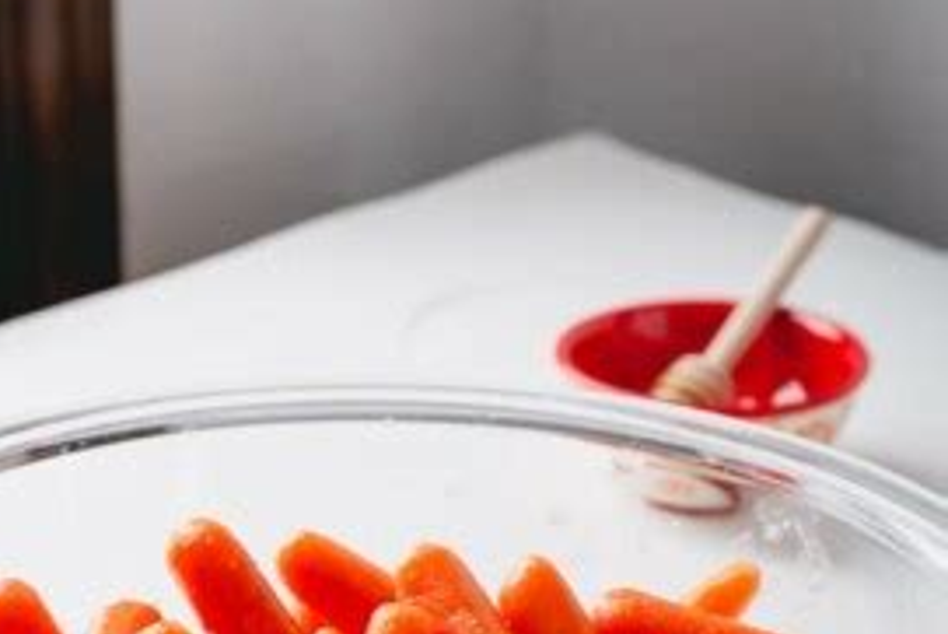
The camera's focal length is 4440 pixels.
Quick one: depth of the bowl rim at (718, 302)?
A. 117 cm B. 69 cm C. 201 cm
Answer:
A. 117 cm
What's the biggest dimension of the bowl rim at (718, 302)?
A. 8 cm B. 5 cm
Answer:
A. 8 cm
